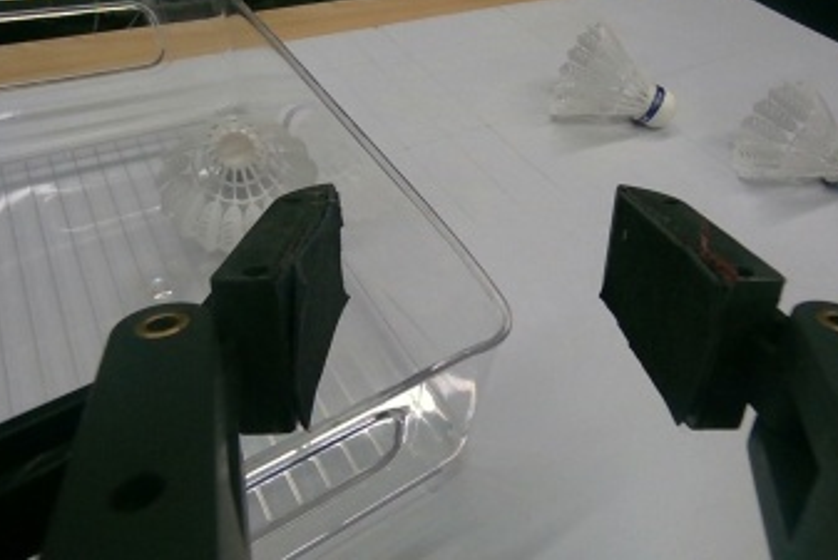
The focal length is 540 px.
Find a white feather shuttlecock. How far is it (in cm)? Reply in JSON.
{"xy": [244, 163], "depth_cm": 26.7}
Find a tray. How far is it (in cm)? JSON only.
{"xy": [93, 73], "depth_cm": 33.8}
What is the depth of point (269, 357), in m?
0.078
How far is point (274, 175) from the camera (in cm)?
25.9
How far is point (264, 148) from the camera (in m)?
0.263
